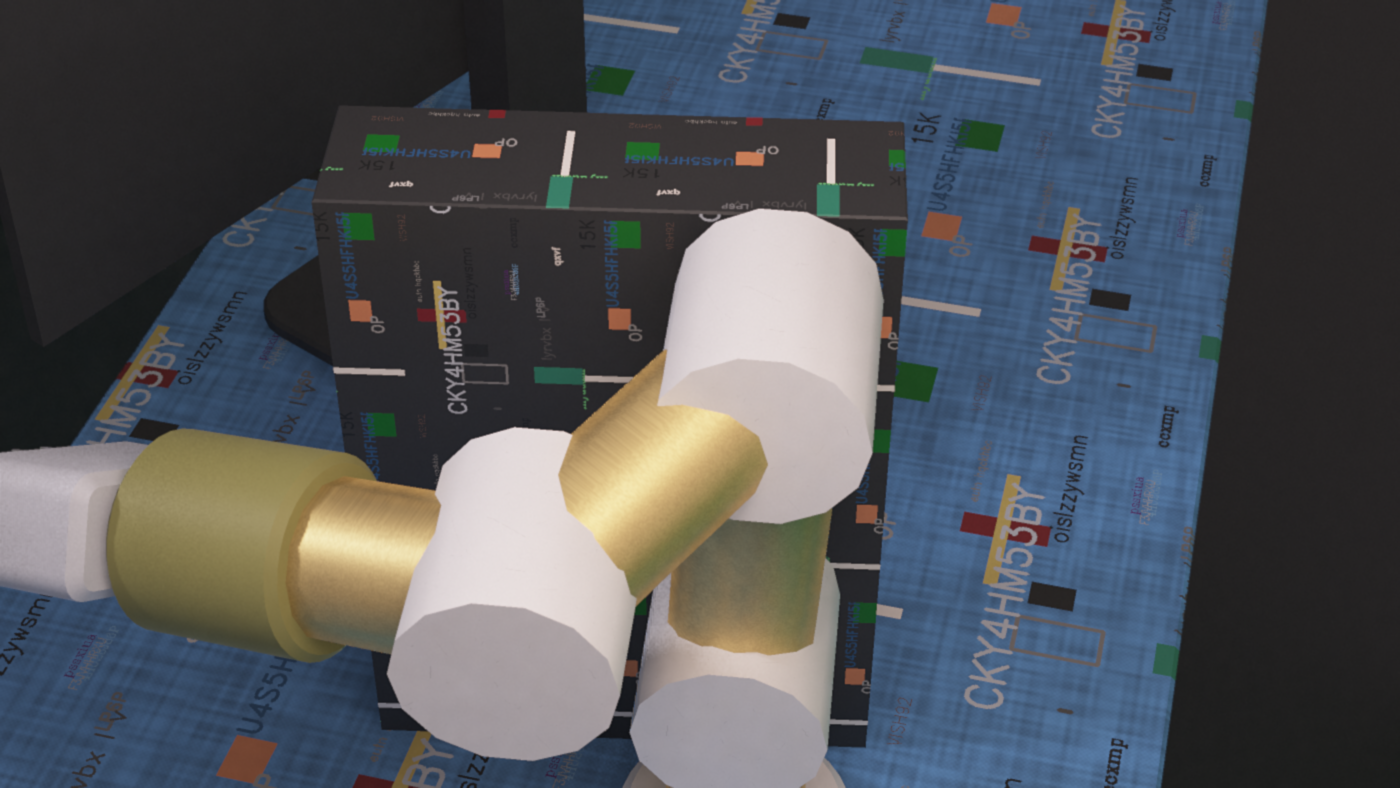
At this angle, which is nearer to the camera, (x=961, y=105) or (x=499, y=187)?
(x=499, y=187)

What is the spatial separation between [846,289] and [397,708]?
0.33 metres

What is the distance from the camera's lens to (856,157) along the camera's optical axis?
807 millimetres

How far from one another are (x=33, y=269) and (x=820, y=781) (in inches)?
14.57

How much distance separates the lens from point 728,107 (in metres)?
1.32

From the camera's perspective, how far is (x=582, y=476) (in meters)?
0.70

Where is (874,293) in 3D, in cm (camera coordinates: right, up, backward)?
(5.7, 3.3, -75.2)

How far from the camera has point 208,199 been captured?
0.98 metres

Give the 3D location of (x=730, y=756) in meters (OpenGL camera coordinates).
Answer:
(0.011, -0.128, -0.819)

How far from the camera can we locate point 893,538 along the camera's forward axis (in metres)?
1.06

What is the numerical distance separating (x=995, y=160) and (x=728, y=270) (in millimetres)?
573

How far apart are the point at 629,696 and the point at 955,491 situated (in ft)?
0.70

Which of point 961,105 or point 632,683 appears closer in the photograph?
point 632,683

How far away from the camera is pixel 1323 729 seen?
213.6 cm

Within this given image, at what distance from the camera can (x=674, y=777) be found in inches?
32.69

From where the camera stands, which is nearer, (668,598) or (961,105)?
(668,598)

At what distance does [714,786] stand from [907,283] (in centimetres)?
42.8

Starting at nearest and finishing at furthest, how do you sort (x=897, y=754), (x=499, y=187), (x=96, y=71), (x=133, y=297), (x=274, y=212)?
(x=499, y=187) → (x=96, y=71) → (x=897, y=754) → (x=274, y=212) → (x=133, y=297)

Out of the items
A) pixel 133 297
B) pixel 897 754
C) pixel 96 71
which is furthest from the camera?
pixel 133 297

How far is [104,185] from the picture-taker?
0.93 m

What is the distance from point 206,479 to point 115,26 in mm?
244

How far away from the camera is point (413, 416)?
0.85 m

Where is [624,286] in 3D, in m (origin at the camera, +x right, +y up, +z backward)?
(-0.026, 0.037, -0.806)
